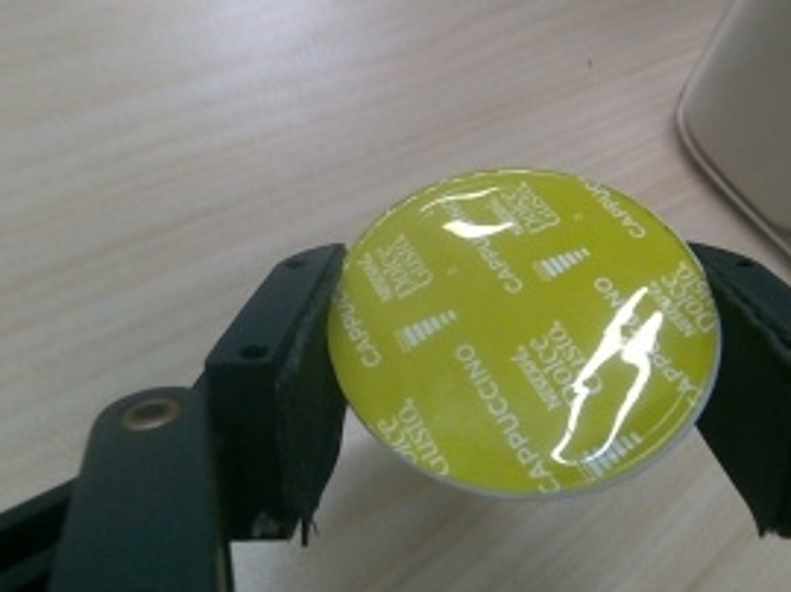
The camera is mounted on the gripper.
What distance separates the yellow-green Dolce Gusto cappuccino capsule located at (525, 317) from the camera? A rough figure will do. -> 8 cm
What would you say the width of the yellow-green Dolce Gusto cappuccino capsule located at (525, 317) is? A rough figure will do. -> 5 cm
